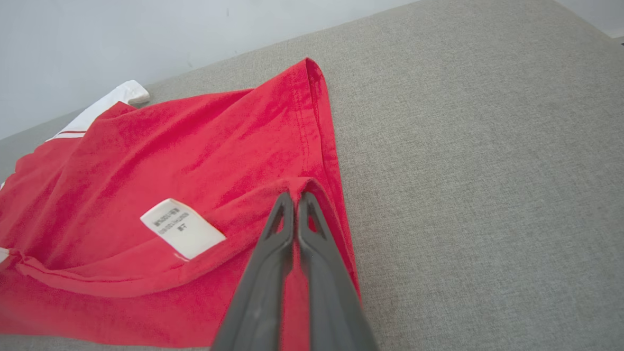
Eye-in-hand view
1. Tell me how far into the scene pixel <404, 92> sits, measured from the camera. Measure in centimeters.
23.9 cm.
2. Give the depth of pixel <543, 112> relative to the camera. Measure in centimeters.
20.4 cm.
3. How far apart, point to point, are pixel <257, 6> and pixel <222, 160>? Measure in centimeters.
36.9 cm.
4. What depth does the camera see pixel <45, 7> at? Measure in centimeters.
39.7 cm.
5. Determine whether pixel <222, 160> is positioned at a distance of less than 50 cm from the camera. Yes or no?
Yes.
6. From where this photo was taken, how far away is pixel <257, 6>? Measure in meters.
0.456 m.
